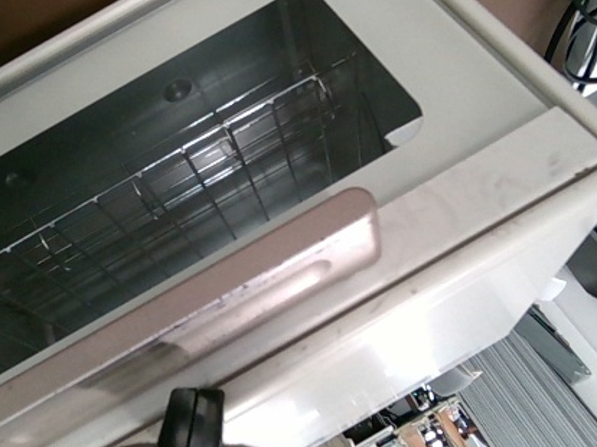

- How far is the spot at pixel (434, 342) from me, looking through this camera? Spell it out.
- Twenty-three centimetres.
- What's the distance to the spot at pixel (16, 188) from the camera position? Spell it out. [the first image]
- Twenty-two centimetres.
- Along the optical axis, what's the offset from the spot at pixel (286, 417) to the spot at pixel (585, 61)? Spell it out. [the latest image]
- Forty-one centimetres.
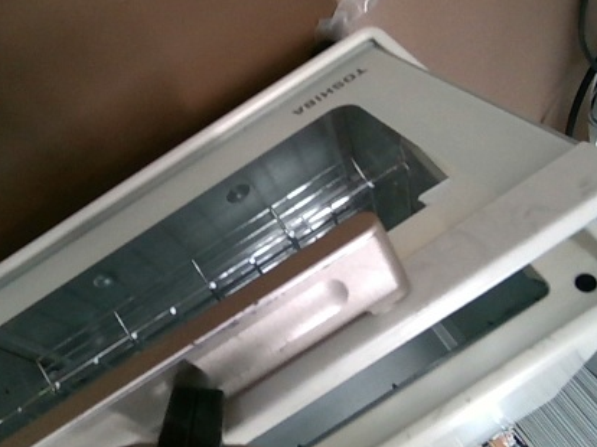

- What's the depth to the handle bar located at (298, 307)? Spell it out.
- Sixteen centimetres.
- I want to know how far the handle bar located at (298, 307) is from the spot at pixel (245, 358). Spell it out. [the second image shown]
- Two centimetres.
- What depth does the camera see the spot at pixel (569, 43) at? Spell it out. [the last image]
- Forty-nine centimetres.
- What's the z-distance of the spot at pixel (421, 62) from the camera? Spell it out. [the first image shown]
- Twenty centimetres.
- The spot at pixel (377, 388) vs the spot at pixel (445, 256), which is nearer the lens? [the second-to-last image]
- The spot at pixel (445, 256).
